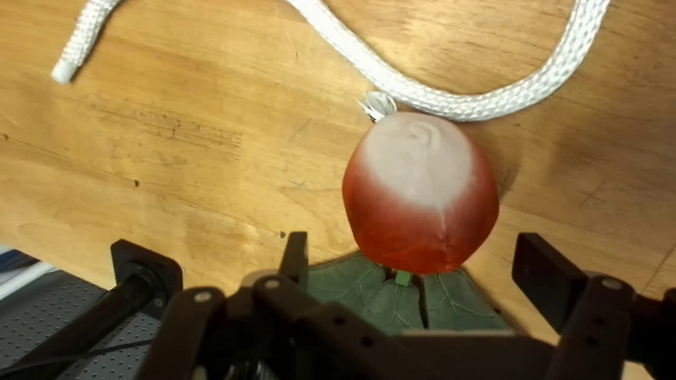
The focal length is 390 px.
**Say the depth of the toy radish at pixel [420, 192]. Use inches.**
6.9

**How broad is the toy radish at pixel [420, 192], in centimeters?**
7.5

